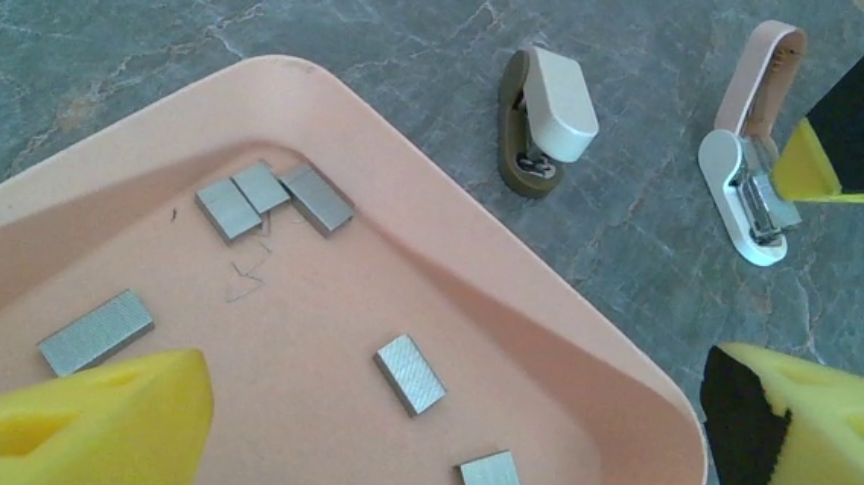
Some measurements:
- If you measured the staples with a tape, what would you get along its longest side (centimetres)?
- It comes to about 2.3 cm.
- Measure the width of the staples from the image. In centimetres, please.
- roughly 1.2 cm
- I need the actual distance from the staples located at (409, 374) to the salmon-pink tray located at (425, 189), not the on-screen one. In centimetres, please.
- I get 5.8 cm.
